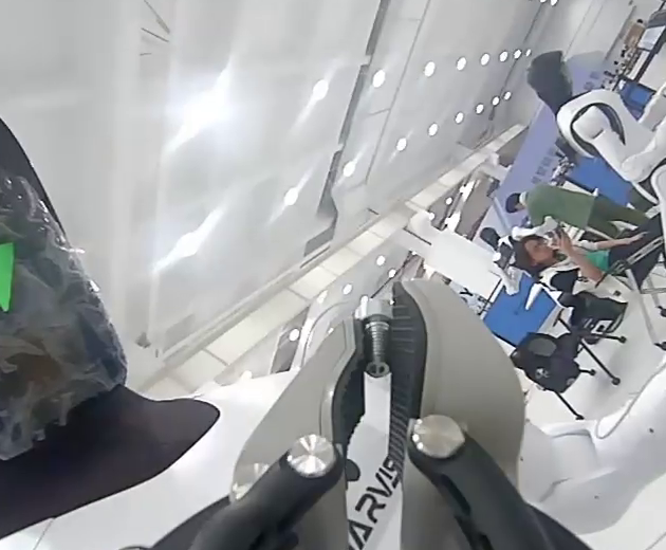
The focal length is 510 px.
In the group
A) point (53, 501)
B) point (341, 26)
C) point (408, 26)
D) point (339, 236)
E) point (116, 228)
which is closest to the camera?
point (53, 501)

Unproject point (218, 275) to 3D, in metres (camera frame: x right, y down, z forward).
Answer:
(-0.989, -0.017, 4.791)

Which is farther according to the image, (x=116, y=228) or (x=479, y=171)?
(x=479, y=171)

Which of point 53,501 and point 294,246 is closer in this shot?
point 53,501

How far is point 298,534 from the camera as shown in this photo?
0.258ft

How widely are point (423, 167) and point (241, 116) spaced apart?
314.9 centimetres

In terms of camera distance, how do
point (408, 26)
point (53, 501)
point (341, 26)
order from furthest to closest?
point (408, 26) > point (341, 26) > point (53, 501)

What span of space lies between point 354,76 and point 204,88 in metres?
1.669

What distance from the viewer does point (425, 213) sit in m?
6.188

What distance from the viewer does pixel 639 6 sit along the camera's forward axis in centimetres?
590.9

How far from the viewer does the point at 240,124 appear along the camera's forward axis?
4.238 meters

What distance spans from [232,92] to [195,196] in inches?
33.52

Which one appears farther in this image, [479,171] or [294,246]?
[479,171]

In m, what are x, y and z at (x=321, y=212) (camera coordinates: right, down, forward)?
(-0.024, -0.702, 5.548)

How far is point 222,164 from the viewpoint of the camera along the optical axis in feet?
13.990

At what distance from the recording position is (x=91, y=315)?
0.324m

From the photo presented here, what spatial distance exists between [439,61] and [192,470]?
6.388 meters

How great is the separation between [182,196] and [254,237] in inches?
37.63

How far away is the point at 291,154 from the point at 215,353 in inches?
79.00

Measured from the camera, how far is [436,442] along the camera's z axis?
8.4cm

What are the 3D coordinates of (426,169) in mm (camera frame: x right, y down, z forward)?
(1339, -1410, 6705)

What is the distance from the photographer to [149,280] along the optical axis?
166.42 inches

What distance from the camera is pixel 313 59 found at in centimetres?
449.9
